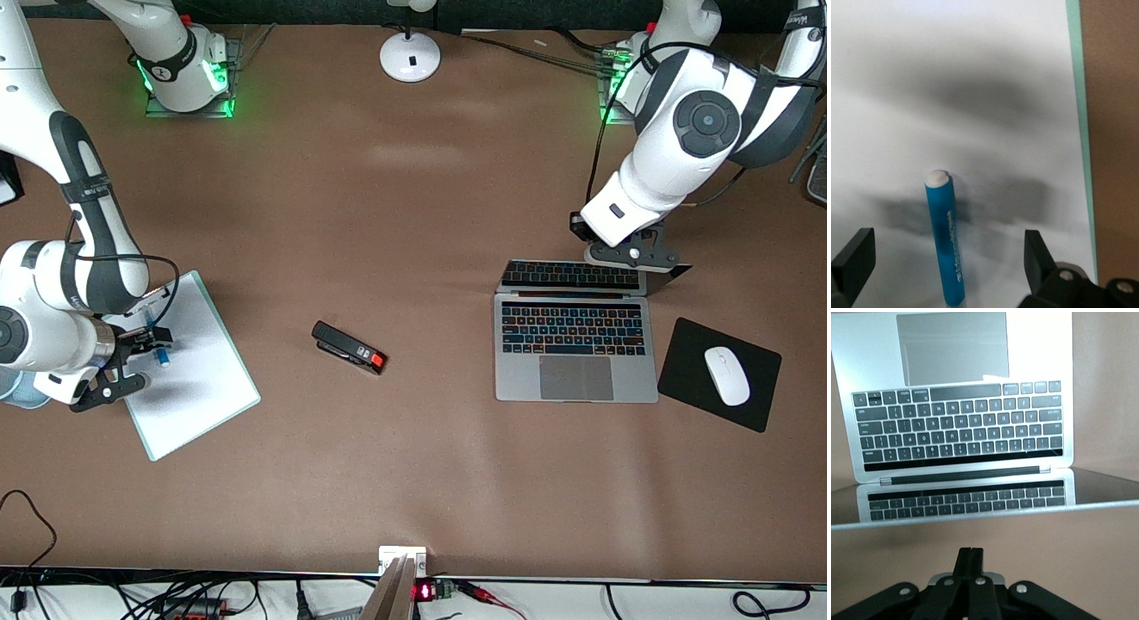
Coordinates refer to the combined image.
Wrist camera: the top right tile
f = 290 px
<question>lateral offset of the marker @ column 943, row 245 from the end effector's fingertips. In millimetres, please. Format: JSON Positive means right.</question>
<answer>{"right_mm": -7}</answer>
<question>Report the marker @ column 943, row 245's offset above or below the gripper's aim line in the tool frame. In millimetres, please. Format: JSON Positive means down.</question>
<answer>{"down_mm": 15}</answer>
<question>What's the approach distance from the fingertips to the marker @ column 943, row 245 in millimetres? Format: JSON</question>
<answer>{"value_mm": 20}</answer>
